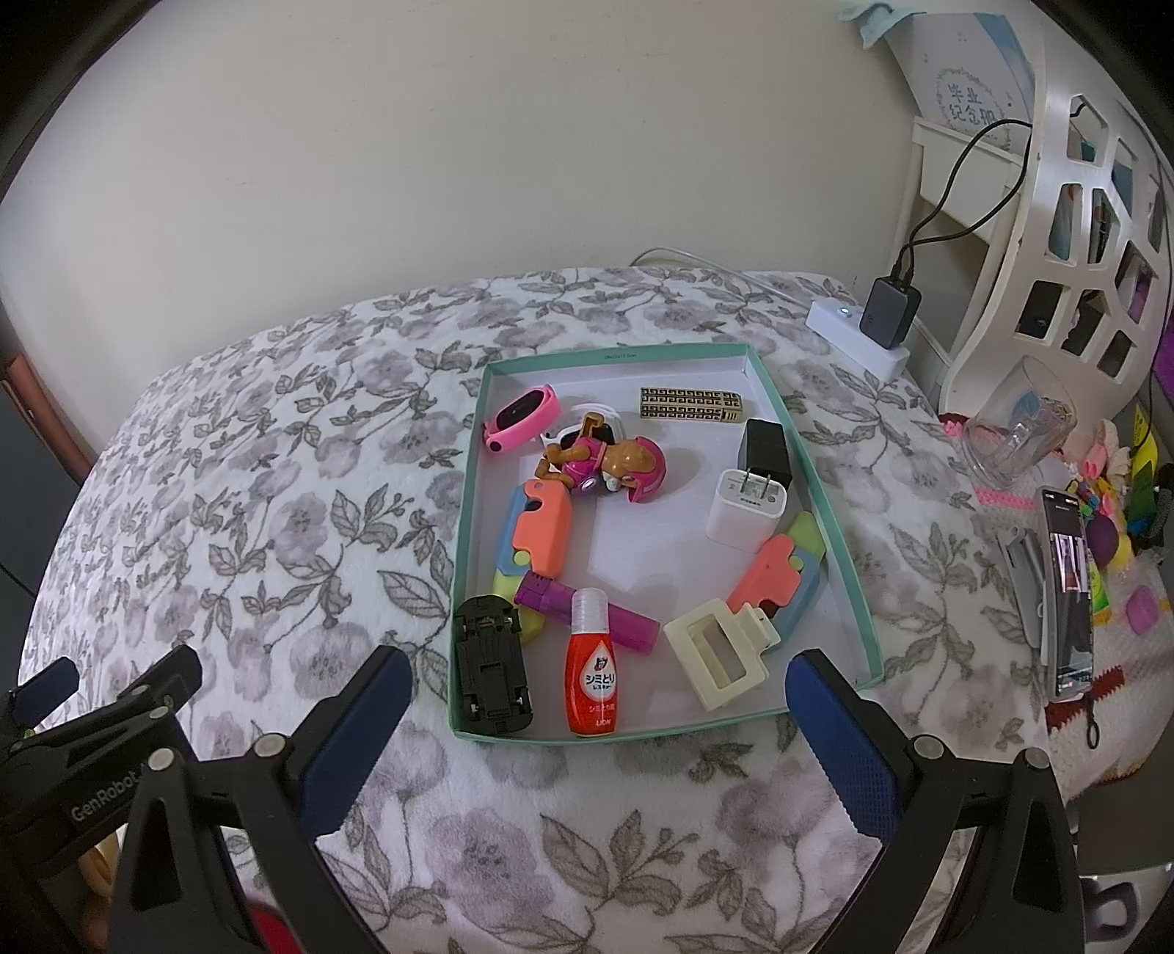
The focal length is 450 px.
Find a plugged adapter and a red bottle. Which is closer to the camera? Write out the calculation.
Plugged adapter: pixel (890, 306), depth ≈ 32.5 cm
Red bottle: pixel (593, 684), depth ≈ 21.0 cm
Compare the depths: 21.0 < 32.5
Closer: red bottle
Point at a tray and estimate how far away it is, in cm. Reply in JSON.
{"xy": [617, 538], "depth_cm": 28.8}
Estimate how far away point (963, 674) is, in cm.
21.1
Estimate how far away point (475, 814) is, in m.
0.20
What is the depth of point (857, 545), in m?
0.27
